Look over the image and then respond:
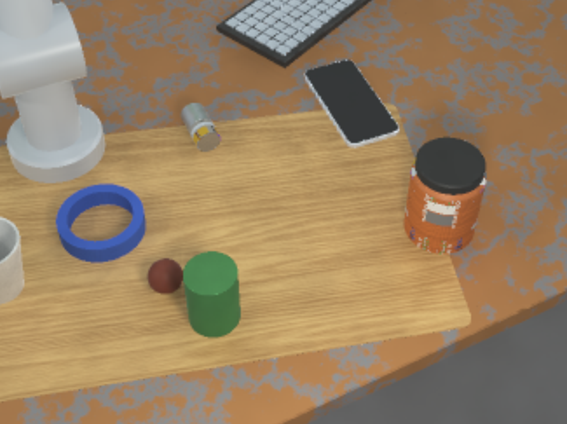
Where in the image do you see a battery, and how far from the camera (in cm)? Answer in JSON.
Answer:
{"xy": [199, 126], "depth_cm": 119.2}

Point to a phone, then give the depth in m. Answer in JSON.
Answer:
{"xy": [351, 103], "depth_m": 1.253}

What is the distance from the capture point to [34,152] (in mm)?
1159

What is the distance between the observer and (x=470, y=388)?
6.183ft

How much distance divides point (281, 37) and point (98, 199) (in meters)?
0.375

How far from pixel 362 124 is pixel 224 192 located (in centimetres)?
21.1

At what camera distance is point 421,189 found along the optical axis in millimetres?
1028

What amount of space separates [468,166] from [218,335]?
0.332m

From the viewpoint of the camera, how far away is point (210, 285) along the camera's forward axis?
3.193 feet

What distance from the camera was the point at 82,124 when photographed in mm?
1190

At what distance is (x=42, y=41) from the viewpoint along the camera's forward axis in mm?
1041

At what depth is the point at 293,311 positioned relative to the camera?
104.6 cm

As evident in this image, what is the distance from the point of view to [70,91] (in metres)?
1.122

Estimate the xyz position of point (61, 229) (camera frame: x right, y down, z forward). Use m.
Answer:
(-0.255, 0.019, 1.094)

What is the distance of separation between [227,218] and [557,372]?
1.050 metres

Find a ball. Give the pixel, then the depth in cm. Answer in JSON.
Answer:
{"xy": [164, 276], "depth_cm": 103.5}

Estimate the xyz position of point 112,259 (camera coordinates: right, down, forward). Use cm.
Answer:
(-19.7, 5.4, 109.3)
